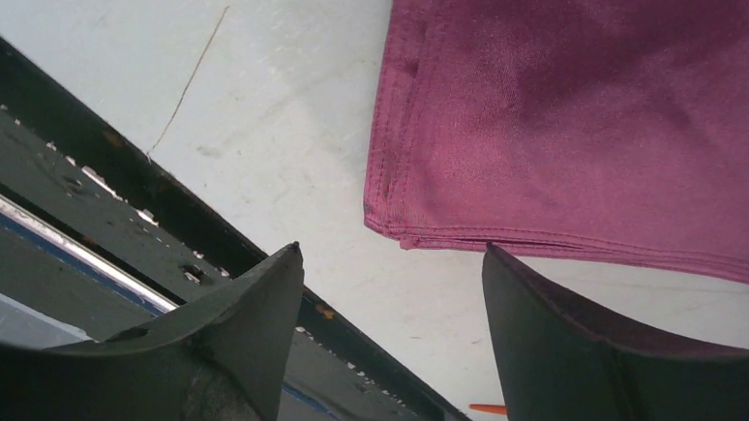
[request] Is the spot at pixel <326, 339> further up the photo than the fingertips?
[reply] no
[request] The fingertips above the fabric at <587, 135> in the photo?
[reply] no
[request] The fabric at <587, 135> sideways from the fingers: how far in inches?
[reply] 3.0 right
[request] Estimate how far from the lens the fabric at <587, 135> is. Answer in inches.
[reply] 6.4
